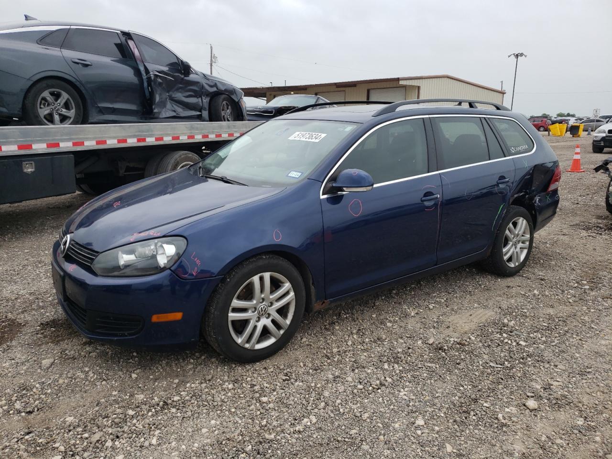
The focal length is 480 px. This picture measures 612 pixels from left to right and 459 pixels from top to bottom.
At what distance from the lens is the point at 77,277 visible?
274 cm

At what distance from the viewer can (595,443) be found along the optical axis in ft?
7.79

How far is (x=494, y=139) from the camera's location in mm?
4332

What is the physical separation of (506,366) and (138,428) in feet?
7.30

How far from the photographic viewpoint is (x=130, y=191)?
140 inches

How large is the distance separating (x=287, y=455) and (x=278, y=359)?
0.87m

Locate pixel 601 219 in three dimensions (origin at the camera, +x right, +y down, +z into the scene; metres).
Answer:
(4.27, -0.14, 6.90)

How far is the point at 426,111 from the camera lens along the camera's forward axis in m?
3.85

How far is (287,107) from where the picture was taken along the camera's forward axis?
38.0 ft

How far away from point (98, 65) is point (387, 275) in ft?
16.4

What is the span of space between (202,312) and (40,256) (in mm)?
3218

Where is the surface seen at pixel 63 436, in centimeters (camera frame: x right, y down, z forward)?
(-120, 102, 235)

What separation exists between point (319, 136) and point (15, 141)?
3674 mm

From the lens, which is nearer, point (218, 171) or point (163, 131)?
point (218, 171)

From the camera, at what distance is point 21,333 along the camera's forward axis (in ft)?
11.0

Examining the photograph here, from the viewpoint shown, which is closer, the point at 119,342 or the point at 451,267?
the point at 119,342

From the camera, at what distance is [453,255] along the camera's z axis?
3.96 metres

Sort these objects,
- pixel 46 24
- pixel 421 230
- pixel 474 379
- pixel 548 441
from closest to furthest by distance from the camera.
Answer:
pixel 548 441 < pixel 474 379 < pixel 421 230 < pixel 46 24

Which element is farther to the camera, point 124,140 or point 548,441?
point 124,140

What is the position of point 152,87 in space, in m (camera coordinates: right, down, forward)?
(-2.25, -2.07, 6.97)

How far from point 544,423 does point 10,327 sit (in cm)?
353

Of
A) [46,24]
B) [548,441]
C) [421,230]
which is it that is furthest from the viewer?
[46,24]

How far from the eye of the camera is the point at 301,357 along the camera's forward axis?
3.13 meters
